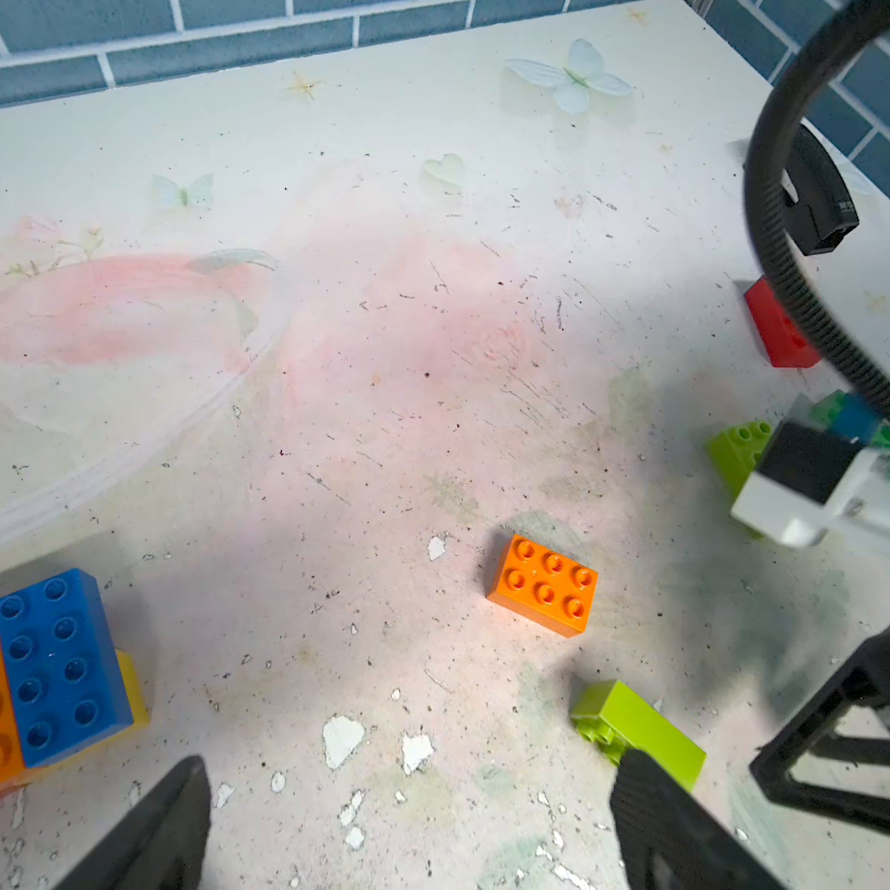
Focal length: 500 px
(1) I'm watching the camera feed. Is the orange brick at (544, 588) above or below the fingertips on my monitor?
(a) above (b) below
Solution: a
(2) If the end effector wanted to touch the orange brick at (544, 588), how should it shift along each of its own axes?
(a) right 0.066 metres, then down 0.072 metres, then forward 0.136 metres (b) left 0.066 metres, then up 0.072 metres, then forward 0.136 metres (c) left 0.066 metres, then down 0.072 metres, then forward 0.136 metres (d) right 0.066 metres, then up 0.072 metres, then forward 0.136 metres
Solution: a
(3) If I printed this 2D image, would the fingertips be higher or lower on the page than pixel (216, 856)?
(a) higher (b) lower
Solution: a
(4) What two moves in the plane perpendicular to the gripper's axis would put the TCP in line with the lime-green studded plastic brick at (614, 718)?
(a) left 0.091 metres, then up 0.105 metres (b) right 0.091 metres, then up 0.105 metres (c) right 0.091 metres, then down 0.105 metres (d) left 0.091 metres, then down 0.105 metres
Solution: c
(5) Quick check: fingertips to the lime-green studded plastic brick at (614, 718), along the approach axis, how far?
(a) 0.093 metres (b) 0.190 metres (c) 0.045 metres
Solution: a
